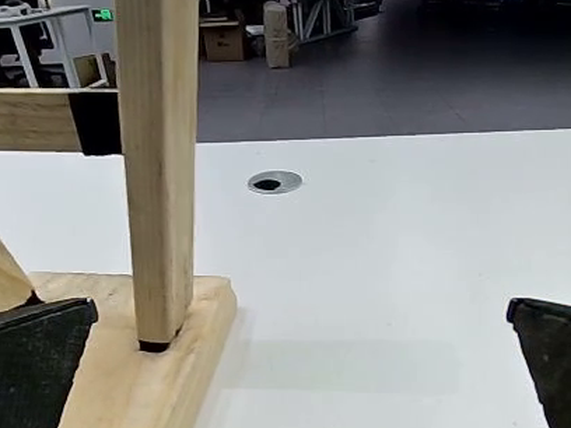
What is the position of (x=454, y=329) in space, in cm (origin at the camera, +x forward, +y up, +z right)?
(24.6, -6.9, 10.2)

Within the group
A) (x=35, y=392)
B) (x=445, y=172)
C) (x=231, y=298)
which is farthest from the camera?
(x=445, y=172)

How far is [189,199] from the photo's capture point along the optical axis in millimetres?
203

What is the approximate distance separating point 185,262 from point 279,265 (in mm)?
121

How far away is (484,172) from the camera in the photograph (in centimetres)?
44.2

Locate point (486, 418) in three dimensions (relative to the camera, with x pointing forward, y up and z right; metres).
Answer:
(0.189, -0.099, 0.098)

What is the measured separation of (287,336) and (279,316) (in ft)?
0.064

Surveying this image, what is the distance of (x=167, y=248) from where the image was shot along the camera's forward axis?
18.9 centimetres

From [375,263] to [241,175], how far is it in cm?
21.3

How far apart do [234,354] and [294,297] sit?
6.2 centimetres

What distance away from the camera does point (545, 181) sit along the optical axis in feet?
1.359

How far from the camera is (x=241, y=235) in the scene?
1.196ft

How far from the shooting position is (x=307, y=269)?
31.3 centimetres

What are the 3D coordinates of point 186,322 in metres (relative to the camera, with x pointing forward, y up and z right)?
(0.230, -0.060, -0.054)

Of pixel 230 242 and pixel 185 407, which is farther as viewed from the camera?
pixel 230 242

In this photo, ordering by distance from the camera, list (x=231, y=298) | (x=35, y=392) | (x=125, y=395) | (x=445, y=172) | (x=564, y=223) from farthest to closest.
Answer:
(x=445, y=172)
(x=564, y=223)
(x=231, y=298)
(x=125, y=395)
(x=35, y=392)

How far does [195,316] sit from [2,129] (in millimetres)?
122

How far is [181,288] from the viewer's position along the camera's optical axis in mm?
214

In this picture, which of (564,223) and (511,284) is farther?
(564,223)

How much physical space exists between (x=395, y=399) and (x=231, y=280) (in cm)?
14.9

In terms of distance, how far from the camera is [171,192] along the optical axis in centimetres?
18.1

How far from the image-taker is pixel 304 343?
0.805ft

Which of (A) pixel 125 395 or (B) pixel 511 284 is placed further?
(B) pixel 511 284
